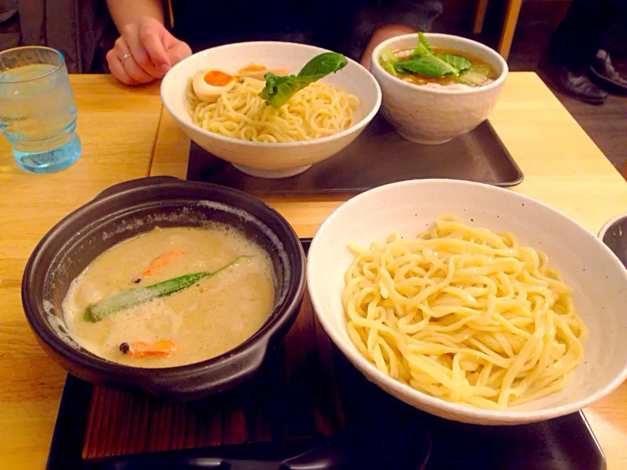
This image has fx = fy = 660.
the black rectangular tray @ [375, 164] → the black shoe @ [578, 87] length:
100 cm.
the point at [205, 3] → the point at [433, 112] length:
40 cm.
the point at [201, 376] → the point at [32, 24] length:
72 cm.
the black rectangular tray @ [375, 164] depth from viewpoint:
64 cm.
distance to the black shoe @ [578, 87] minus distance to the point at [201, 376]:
107 cm.
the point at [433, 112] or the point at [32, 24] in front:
The point at [433, 112].
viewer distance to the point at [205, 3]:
87 cm.
